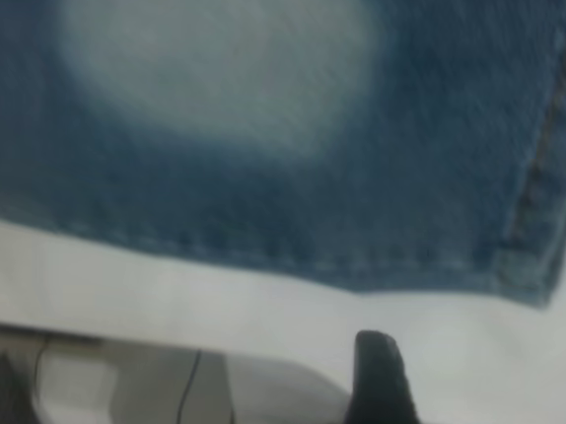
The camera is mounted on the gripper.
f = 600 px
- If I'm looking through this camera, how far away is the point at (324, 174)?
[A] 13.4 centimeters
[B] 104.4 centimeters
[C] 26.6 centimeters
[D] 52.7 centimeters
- C
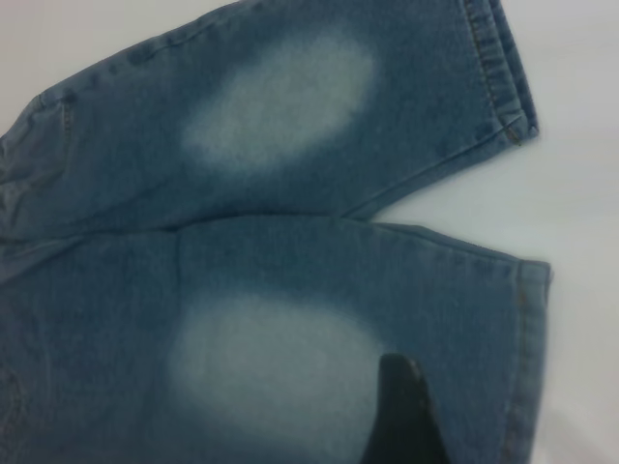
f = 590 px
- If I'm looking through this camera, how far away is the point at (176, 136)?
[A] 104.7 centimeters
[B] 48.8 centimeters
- B
